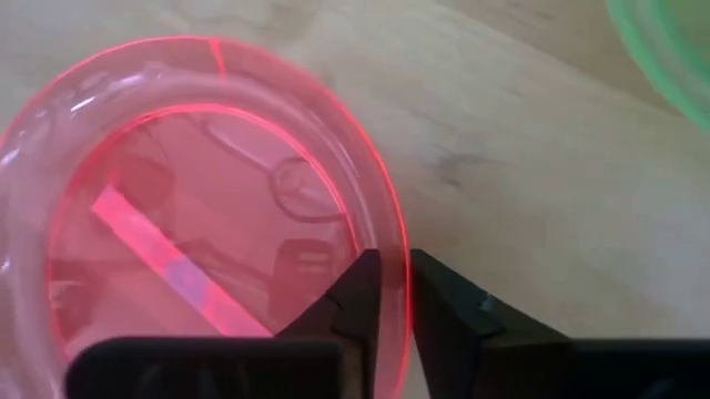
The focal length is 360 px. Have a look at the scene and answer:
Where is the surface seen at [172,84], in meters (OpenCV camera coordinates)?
(-0.062, -0.040, 0.121)

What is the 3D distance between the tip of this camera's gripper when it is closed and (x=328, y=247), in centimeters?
1.9

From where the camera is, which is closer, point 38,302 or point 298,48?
point 298,48

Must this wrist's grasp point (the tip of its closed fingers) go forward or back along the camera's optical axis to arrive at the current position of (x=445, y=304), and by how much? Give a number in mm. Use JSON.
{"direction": "back", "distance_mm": 38}

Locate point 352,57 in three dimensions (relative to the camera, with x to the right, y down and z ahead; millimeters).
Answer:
(-1, -43, 106)

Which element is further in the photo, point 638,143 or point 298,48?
point 298,48

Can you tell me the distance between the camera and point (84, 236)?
5.03 inches

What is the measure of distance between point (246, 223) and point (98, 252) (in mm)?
58

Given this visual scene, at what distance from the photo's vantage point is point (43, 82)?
0.134m

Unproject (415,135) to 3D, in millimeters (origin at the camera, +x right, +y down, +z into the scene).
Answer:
(17, -19, 101)

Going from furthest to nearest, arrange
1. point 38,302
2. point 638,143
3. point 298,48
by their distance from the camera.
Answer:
1. point 38,302
2. point 298,48
3. point 638,143

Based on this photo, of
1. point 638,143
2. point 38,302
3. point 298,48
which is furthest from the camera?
point 38,302

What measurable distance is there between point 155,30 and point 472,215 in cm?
12.1

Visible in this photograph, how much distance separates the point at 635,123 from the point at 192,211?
0.428ft

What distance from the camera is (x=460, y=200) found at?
9.8 cm

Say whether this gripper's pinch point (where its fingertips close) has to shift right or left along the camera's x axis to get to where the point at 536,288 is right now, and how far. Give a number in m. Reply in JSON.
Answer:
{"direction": "right", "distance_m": 0.036}

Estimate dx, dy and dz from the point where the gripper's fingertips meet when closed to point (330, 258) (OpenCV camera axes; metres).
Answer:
(-0.018, -0.001, 0.002)

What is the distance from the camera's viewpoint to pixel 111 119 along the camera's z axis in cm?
12.6

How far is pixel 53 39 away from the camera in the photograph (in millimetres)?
134

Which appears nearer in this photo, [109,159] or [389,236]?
[389,236]

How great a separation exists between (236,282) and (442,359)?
7.1 centimetres

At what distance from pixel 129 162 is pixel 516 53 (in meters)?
0.128

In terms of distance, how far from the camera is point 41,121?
13.1cm

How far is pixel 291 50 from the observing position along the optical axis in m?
0.111

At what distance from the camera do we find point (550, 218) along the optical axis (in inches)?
3.65

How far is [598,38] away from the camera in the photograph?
0.092m

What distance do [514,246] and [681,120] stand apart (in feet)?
0.165
